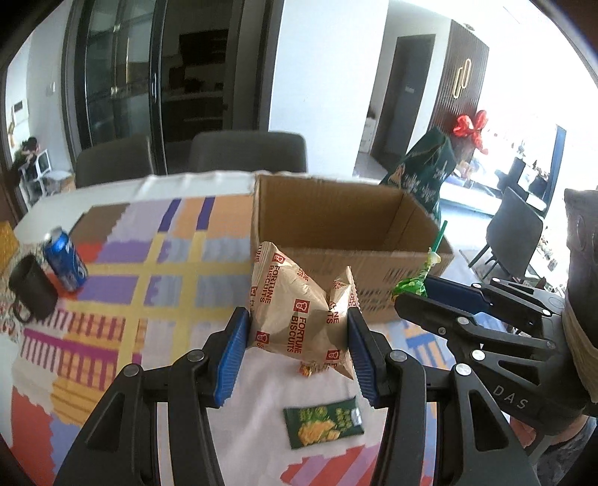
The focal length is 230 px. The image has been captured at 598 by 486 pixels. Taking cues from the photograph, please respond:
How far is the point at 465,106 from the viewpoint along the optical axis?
165.2 centimetres

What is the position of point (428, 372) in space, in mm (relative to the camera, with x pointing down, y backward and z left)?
(45, -69, -51)

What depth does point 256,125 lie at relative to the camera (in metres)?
1.24

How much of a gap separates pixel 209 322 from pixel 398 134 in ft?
11.74

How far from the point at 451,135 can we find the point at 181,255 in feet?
9.44

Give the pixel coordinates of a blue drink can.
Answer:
(65, 260)

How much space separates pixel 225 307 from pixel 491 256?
8.363 feet

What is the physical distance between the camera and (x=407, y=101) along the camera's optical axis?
248.1cm

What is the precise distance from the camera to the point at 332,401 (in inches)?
9.21

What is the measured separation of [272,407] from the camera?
22.2 centimetres

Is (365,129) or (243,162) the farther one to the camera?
(365,129)

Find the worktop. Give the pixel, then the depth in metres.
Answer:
(179, 262), 0.362 metres

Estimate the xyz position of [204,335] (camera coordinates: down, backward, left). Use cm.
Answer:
(10.8, -27.6, 12.2)

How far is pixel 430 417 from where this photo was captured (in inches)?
8.38

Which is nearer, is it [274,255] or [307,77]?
[274,255]

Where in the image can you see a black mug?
(31, 292)

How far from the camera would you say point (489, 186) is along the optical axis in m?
2.38

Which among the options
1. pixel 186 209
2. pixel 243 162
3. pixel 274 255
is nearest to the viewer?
pixel 274 255

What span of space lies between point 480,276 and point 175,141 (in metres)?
4.04

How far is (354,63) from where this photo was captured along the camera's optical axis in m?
0.96
